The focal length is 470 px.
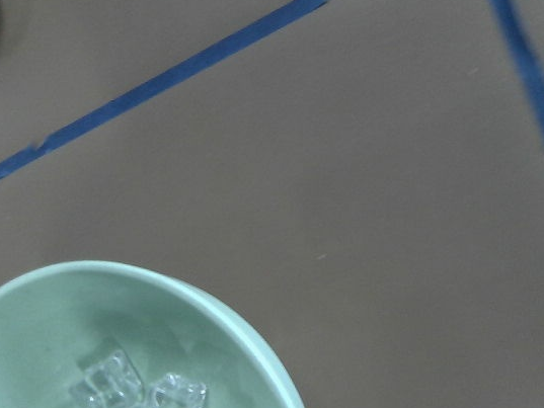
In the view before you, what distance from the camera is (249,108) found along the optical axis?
255mm

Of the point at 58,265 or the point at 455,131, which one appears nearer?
the point at 455,131

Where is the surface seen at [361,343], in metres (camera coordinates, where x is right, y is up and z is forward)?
(0.046, -0.072, 0.241)

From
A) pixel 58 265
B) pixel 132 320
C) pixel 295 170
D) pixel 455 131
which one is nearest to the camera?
pixel 132 320

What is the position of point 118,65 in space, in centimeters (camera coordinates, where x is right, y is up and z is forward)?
(-9.1, 8.2, 27.8)

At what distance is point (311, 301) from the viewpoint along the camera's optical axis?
24.8 centimetres

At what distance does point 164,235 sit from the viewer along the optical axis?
27.2cm

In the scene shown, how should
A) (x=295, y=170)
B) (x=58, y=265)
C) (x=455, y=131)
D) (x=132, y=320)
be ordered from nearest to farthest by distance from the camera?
1. (x=132, y=320)
2. (x=455, y=131)
3. (x=295, y=170)
4. (x=58, y=265)

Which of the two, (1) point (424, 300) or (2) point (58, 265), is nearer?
(1) point (424, 300)

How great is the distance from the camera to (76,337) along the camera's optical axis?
0.190 m

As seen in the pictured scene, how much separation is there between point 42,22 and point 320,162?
0.197 m

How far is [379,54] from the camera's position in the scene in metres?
0.235

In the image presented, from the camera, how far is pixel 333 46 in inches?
9.52

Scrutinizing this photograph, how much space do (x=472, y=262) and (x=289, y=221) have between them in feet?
0.305

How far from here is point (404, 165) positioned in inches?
9.17

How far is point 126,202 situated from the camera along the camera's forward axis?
27.8 centimetres

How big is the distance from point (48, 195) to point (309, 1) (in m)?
0.195

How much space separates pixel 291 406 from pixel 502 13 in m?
0.199

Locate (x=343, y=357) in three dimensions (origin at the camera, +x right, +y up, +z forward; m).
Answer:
(0.038, -0.080, 0.244)

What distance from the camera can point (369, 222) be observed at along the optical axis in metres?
0.239

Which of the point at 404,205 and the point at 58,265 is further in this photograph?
the point at 58,265

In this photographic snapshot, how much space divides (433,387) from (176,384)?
0.417 ft

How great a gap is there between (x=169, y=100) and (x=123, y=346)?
14.1 cm
